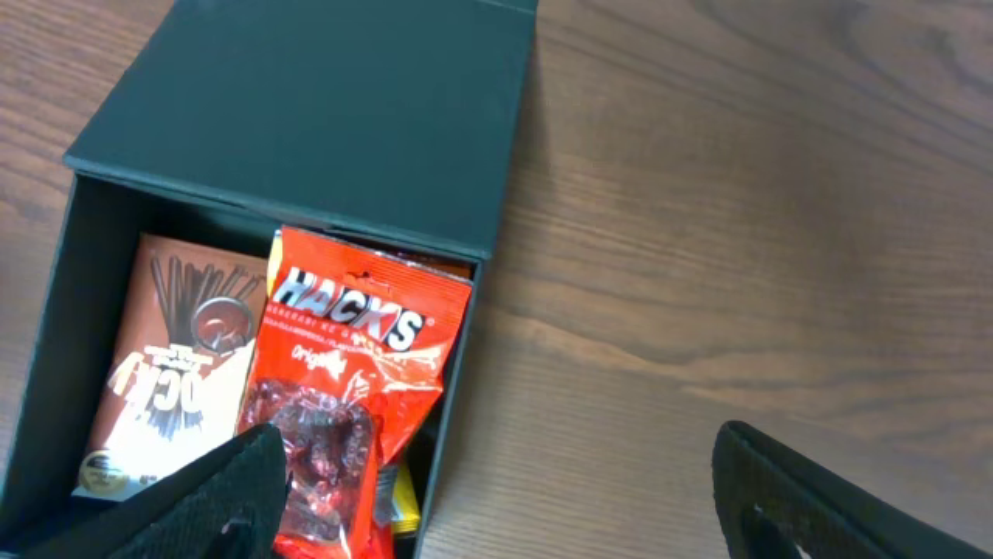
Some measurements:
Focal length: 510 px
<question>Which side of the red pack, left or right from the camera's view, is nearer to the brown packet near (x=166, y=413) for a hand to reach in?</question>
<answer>left</answer>
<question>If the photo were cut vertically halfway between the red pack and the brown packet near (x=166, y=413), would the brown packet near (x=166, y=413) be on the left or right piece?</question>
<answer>left</answer>
